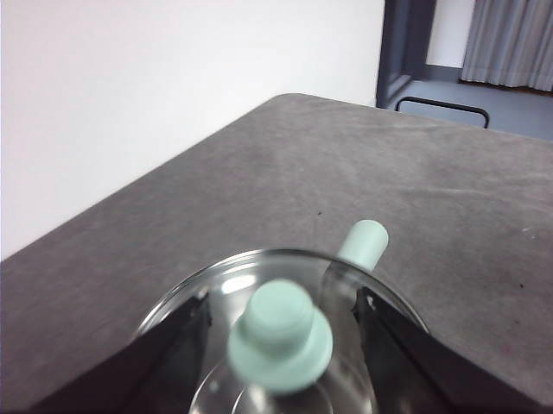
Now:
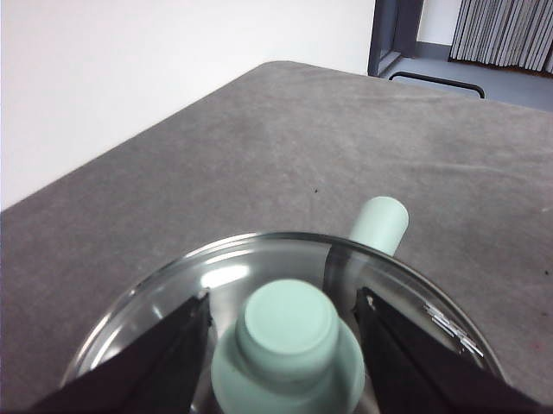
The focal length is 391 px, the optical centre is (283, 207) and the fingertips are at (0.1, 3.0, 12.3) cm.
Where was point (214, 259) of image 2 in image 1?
[230, 270]
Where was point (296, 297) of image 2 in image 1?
[285, 291]
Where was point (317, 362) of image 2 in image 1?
[298, 332]
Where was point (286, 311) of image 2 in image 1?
[280, 301]
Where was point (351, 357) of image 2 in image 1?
[323, 332]
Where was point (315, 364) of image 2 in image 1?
[297, 334]
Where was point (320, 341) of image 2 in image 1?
[299, 318]
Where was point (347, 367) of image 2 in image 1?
[320, 339]
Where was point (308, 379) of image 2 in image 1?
[294, 344]
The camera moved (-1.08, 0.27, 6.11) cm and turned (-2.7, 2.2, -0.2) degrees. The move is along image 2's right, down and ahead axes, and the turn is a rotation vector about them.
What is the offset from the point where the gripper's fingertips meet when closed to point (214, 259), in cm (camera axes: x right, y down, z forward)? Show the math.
Same point in image 1: (230, 270)
Lens distortion: small
With the camera's turn undone = (230, 270) rotated by (2.7, -2.2, 0.2) degrees = (215, 251)
Shift in y = 251 - 259 = -8 px, too small to triangulate
Depth by eye ≈ 19.3 cm
Right of the camera = (x - centre x) * depth / focal length = (214 - 283) * 19.3 / 391 = -3.4 cm
Down from the camera = (y - centre y) * depth / focal length = (259 - 207) * 19.3 / 391 = 2.6 cm
Offset = (right, down, depth) - fingertips = (-3.4, 2.6, 19.3) - (0.1, 3.0, 12.3) = (-3.5, -0.4, 7.0) cm
Would closing now pinch that exact spot? no
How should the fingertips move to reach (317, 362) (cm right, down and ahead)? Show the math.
Same point in image 1: (298, 332)
Lens distortion: small
With the camera's turn undone = (298, 332) rotated by (2.7, -2.2, 0.2) degrees = (282, 312)
Shift in y = 312 - 362 = -50 px
Pixels from centre = 312 - 207 = 105 px
Depth = (focal length * move down - pixels from centre * move ahead) / shift = (391 * 0.27 - 105 * 6.11) / (-50) = (105.57 - 641.55) / (-50) = -535.98 / (-50) = 10.7 cm
Right of the camera = (x - centre x) * depth / focal length = (317 - 283) * 10.7 / 391 = 0.9 cm
Down from the camera = (y - centre y) * depth / focal length = (362 - 207) * 10.7 / 391 = 4.2 cm
Offset = (right, down, depth) - fingertips = (0.9, 4.2, 10.7) - (0.1, 3.0, 12.3) = (0.8, 1.2, -1.6) cm
Would closing now pinch that exact spot? yes
